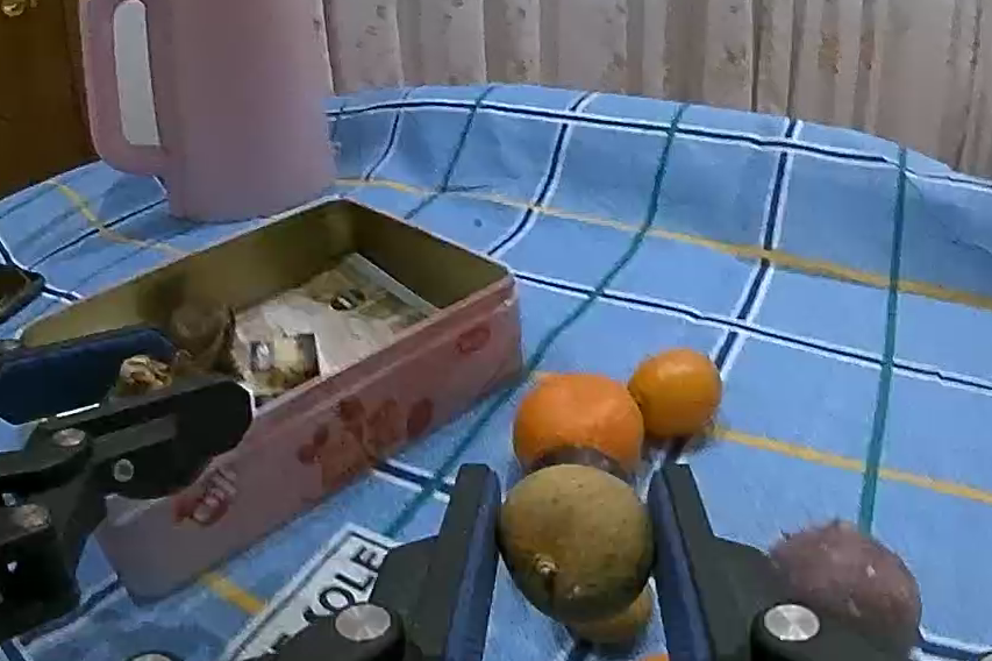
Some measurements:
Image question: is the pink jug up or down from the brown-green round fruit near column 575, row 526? up
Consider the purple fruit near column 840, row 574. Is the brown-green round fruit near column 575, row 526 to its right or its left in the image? left
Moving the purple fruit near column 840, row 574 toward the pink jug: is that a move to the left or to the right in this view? left
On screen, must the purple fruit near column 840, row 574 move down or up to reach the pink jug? up
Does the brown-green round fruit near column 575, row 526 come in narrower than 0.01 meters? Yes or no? no
